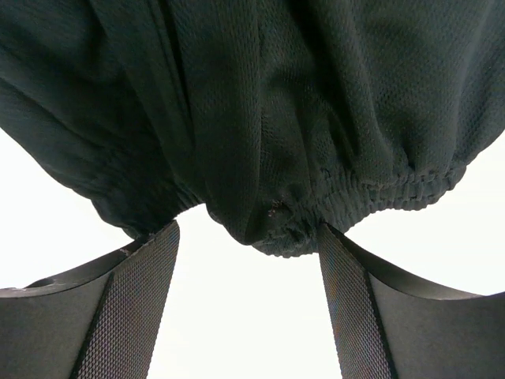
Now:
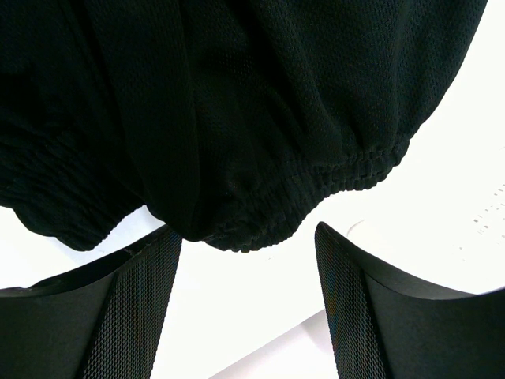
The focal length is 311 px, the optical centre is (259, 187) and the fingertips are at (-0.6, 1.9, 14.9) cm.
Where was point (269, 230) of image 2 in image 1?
[312, 239]
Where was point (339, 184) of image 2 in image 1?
[387, 202]
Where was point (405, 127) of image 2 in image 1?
[461, 153]
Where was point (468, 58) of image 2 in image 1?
out of view
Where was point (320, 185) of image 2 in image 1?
[367, 201]
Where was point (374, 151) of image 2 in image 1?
[426, 175]
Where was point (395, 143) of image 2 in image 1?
[450, 168]
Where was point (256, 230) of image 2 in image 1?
[301, 238]
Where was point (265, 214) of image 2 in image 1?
[310, 224]
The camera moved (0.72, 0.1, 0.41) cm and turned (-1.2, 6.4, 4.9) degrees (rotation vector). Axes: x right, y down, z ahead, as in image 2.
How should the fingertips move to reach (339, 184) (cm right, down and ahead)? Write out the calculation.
In image 1: (387, 202)
Lens distortion: small, but the parallax is too slight for a reliable depth
Depth ≈ 14.3 cm
Right of the camera = (x - centre x) · depth / focal length = (339 - 259) · 14.3 / 311 = 3.7 cm
Down from the camera = (y - centre y) · depth / focal length = (184 - 187) · 14.3 / 311 = -0.1 cm
Offset = (right, down, depth) - fingertips = (3.7, -0.1, 14.3) - (-0.6, 1.9, 14.9) = (4.3, -2.0, -0.6) cm
Between the fingers? maybe
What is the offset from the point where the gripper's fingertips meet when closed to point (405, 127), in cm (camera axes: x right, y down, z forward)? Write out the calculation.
In image 1: (461, 153)
Lens distortion: too large to triangulate
Depth ≈ 12.9 cm
Right of the camera = (x - centre x) · depth / focal length = (405 - 259) · 12.9 / 311 = 6.1 cm
Down from the camera = (y - centre y) · depth / focal length = (127 - 187) · 12.9 / 311 = -2.5 cm
Offset = (right, down, depth) - fingertips = (6.1, -2.5, 12.9) - (-0.6, 1.9, 14.9) = (6.7, -4.4, -2.0) cm
Between the fingers? no
